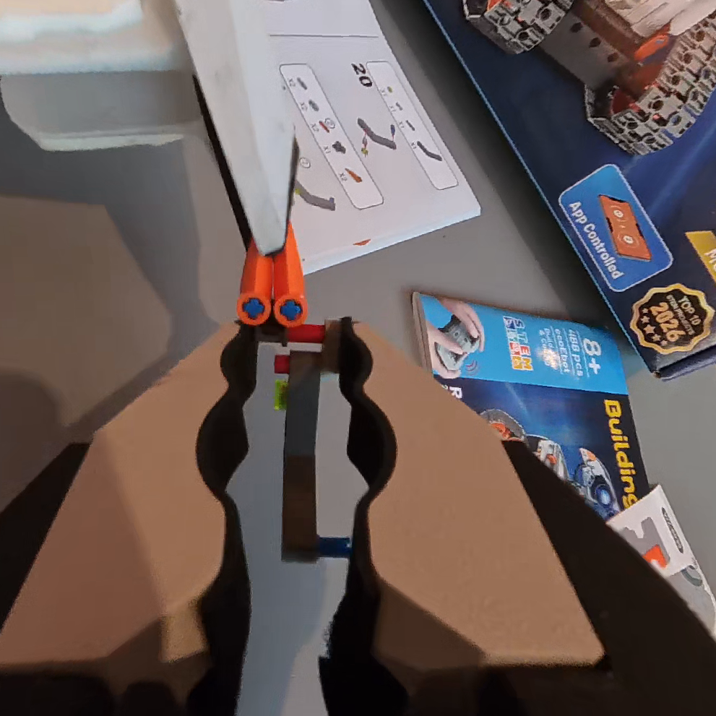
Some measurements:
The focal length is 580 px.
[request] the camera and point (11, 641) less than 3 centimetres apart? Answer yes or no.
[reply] no
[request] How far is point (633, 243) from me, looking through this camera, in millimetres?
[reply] That's 274 millimetres.
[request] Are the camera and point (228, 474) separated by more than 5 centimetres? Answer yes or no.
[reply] yes
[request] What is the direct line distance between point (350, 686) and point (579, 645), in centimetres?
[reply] About 12.1 centimetres apart.
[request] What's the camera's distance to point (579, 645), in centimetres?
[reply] Estimated at 6.6 centimetres.
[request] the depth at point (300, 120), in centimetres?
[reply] Roughly 24.4 centimetres from the viewpoint.
